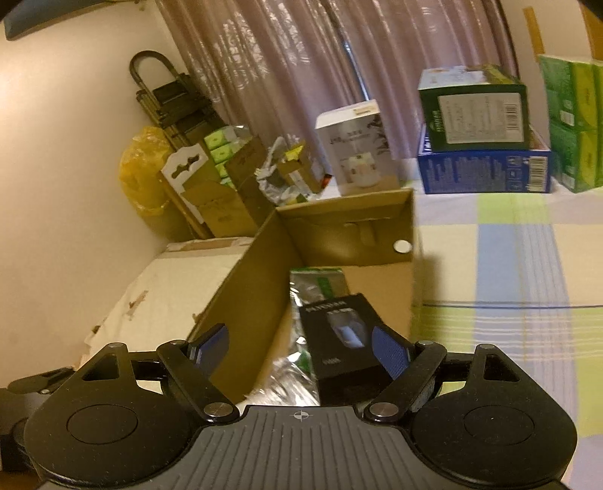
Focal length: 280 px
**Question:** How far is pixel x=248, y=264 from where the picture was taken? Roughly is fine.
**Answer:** 37 cm

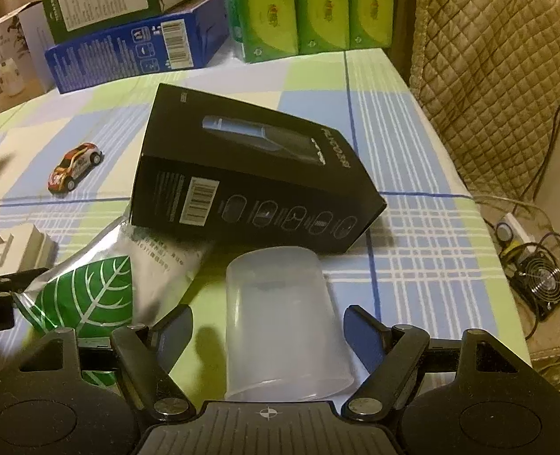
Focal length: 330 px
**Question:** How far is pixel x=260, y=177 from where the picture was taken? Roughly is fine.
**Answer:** 15 cm

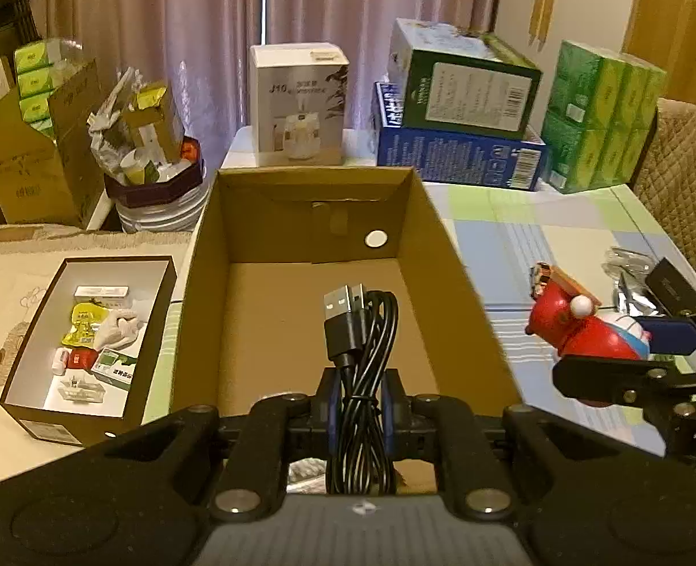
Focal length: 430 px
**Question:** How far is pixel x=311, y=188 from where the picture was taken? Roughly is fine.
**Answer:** 44 cm

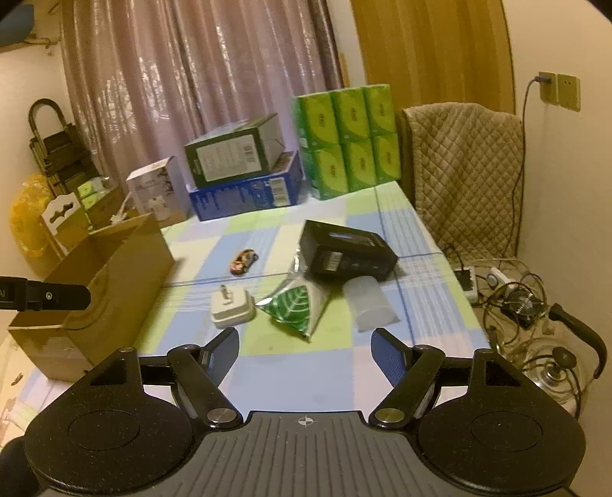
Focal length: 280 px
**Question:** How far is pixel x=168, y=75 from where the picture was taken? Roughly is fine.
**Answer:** 131 cm

